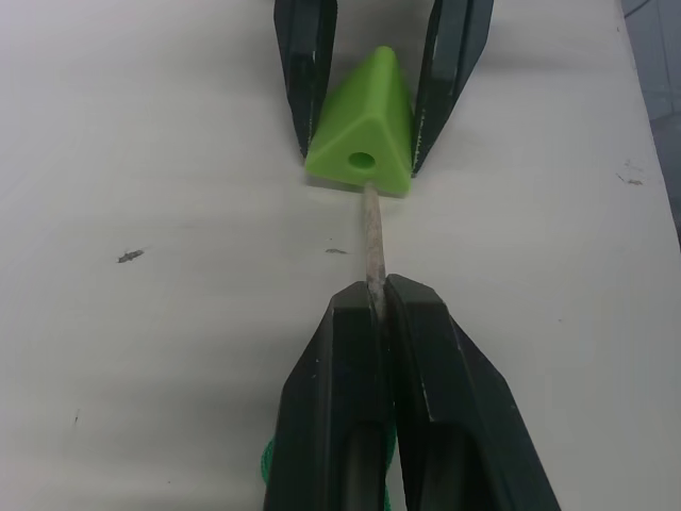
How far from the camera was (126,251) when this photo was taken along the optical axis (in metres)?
0.12

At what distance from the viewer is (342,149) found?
0.373ft

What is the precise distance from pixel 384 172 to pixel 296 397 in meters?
0.07

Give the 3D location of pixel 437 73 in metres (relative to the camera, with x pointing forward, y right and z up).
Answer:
(0.113, 0.026, 0.049)

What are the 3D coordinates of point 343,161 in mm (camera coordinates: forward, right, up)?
(117, 1, 26)

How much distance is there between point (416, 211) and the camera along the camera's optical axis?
0.414 feet

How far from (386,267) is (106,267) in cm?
8.2

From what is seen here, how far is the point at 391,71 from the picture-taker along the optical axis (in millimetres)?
115

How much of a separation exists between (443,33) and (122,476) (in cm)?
13.9

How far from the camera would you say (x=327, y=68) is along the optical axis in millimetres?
126

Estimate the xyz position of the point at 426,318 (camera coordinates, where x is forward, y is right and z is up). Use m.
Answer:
(0.071, 0.015, -0.011)

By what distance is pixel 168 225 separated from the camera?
127 mm

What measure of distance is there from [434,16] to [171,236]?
0.324ft

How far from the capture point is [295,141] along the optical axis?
138 mm

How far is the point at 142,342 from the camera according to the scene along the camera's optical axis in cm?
11.3

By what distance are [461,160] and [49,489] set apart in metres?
0.14

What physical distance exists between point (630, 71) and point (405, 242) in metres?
0.11

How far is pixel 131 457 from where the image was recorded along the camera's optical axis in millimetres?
102
